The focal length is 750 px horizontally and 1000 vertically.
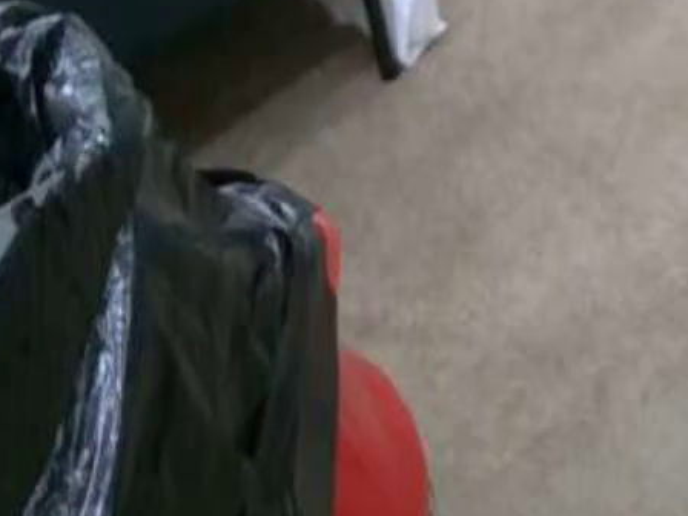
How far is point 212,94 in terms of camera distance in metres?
1.19

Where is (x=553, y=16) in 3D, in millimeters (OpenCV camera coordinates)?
(292, -252, 1010)

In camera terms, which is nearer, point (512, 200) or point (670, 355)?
point (670, 355)

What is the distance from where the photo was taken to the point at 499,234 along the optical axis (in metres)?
0.80

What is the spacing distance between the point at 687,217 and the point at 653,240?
0.04 metres

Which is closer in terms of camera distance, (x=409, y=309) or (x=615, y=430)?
(x=615, y=430)

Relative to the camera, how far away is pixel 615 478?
1.990ft

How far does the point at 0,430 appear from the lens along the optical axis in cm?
8.6

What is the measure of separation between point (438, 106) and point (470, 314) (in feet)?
0.95

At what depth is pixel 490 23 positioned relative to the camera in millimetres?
1051

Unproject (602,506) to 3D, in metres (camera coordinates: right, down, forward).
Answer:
(0.206, 0.147, 0.598)

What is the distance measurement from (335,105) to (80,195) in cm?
96.0

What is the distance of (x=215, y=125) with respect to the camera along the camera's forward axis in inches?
44.25

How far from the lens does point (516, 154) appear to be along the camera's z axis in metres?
0.87

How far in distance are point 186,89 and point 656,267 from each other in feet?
2.58

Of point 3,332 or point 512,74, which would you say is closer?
point 3,332

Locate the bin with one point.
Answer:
(105, 352)

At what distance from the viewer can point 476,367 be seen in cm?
71.3
